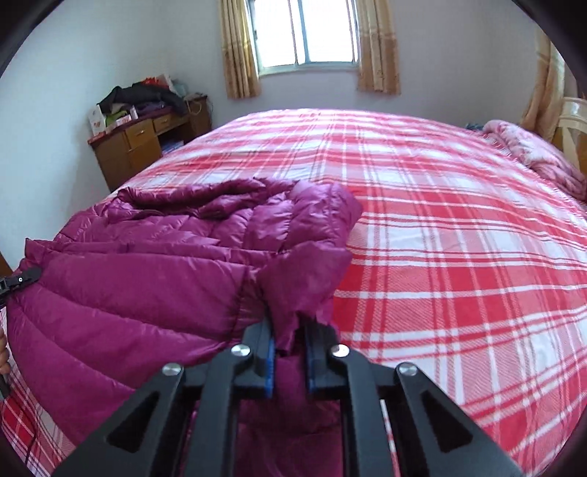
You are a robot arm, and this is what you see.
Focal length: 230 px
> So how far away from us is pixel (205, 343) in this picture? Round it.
5 inches
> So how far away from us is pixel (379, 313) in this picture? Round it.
7 inches
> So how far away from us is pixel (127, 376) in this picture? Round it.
5 inches
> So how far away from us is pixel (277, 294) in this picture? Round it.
5 inches
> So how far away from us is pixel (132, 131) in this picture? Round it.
48 inches
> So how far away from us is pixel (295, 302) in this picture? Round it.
4 inches
